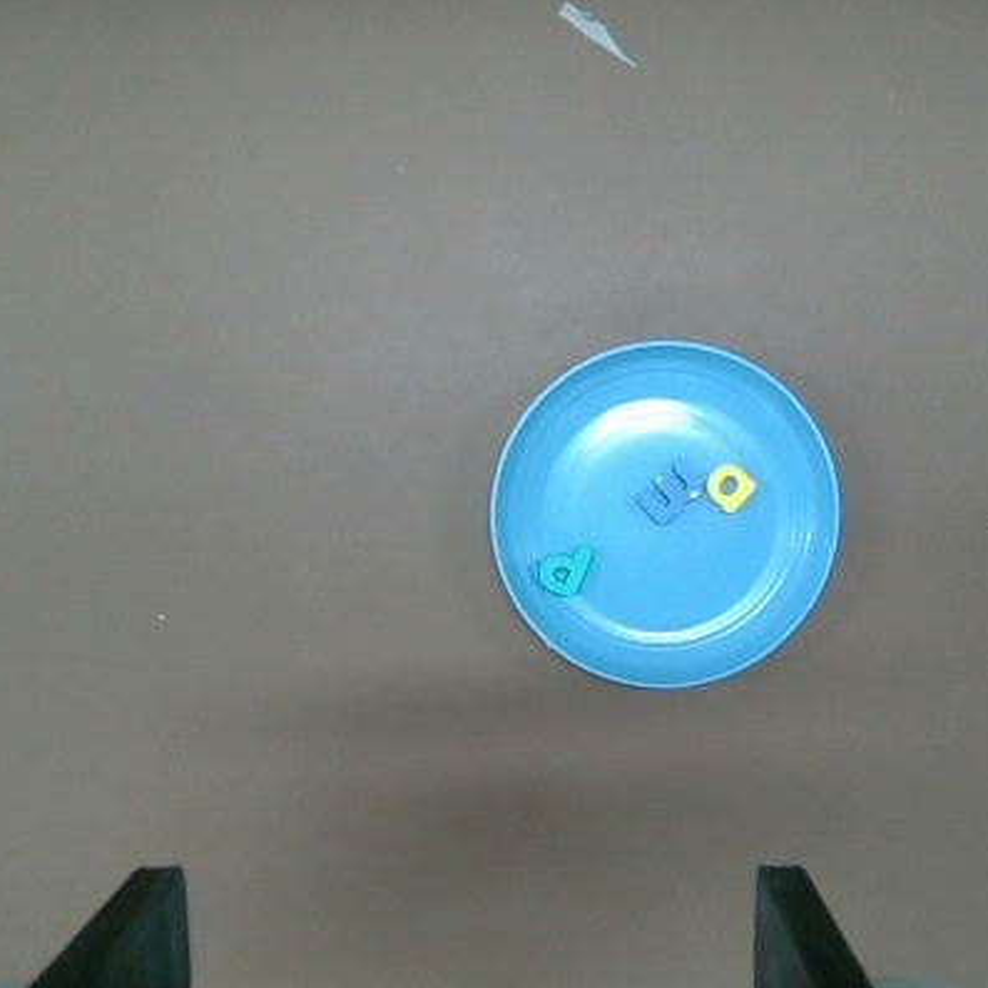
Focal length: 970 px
Planning a pinch grasp on the blue plate seen at <663, 511>: how wide is it (m)? No need to be exact. Digits only. 0.20
What's the depth to the blue plate seen at <663, 511> (m)? No need to be exact. Digits only. 0.56
